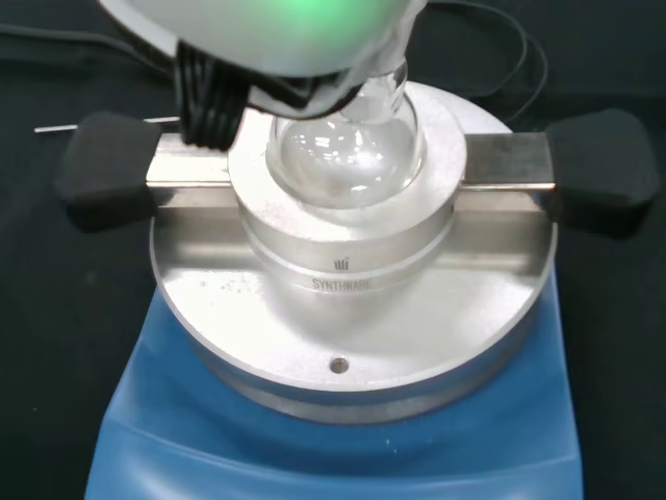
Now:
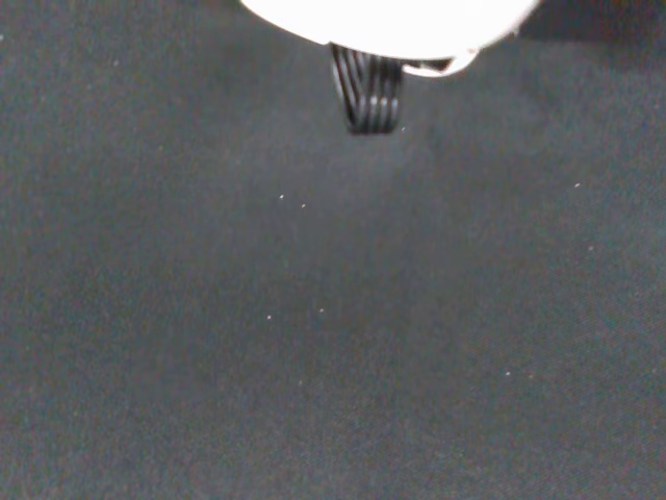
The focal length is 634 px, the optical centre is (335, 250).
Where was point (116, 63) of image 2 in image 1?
out of view
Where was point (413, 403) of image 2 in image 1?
out of view
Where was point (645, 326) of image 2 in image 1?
out of view
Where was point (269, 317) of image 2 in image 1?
out of view
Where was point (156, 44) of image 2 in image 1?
out of view
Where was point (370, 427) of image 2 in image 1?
out of view
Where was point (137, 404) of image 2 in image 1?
out of view
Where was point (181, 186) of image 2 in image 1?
out of view
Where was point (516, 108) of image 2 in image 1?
out of view
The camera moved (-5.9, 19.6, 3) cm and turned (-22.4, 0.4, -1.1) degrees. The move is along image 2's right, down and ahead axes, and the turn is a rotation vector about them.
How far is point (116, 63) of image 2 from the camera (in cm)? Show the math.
In image 1: out of view, so can't triangulate
Estimated depth ≈ 21.3 cm
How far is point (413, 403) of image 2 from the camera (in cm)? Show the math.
In image 1: out of view, so can't triangulate
Estimated depth ≈ 18.4 cm
